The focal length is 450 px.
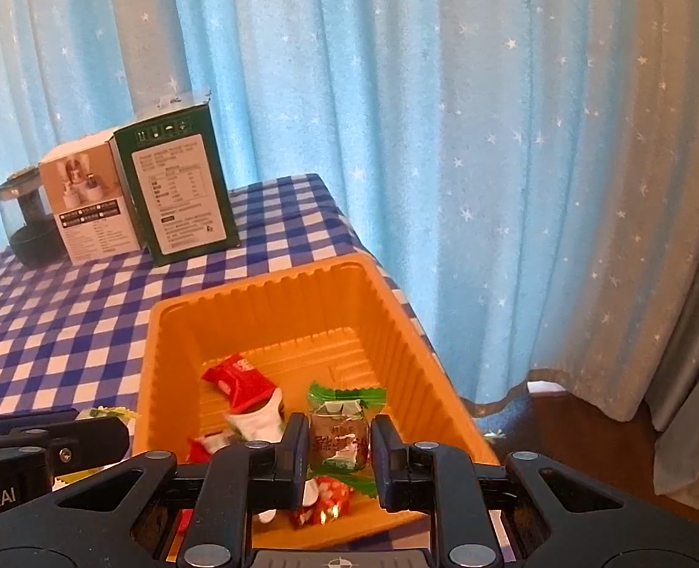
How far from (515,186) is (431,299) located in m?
0.341

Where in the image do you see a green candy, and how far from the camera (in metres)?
[341,431], 0.135 metres

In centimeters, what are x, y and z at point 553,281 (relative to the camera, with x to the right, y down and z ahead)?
(50.1, -1.2, 103.7)

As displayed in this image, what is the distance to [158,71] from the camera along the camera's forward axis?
27.71 inches

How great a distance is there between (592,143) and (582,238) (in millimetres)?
239

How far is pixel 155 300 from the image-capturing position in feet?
1.722

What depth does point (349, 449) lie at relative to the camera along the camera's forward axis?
5.13 inches

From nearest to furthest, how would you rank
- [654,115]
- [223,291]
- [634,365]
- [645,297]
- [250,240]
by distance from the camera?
1. [223,291]
2. [250,240]
3. [654,115]
4. [645,297]
5. [634,365]

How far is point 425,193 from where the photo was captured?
0.907 meters

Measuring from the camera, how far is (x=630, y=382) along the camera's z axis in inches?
41.87

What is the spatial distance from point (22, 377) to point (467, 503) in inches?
21.52

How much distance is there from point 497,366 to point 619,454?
480 millimetres

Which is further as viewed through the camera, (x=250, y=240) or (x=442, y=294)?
(x=442, y=294)

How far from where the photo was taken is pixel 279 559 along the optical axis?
5.4 cm

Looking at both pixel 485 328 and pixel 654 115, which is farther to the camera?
pixel 485 328

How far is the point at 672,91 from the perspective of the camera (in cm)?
71.1

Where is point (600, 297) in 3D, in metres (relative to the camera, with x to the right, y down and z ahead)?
(0.657, 0.025, 1.059)

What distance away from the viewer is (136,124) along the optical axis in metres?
0.497
